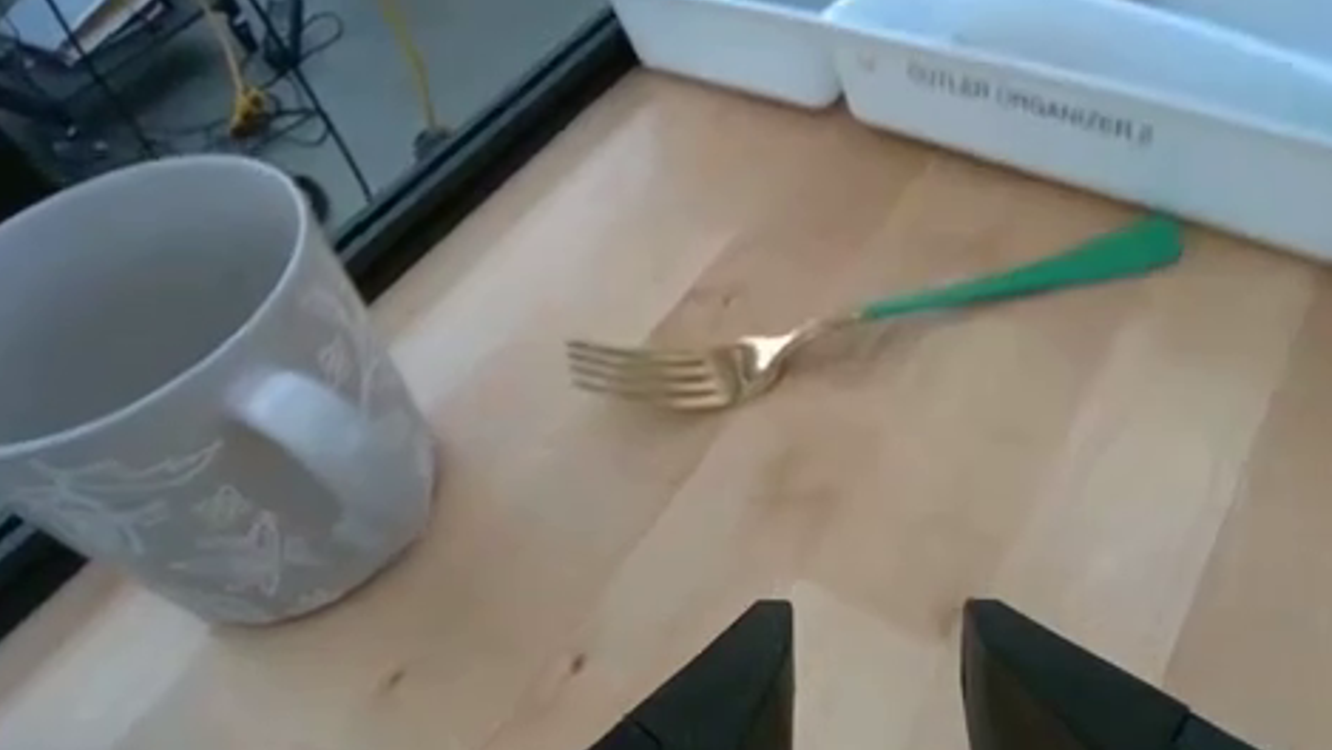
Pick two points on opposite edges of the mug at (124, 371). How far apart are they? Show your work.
True span ≈ 12.3 cm
Edges: (37, 208), (259, 624)
Apparent span = √((259 - 37)² + (624 - 208)²) = 472 px
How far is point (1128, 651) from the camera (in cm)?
22.4
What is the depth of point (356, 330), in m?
0.23
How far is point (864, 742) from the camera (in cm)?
22.0
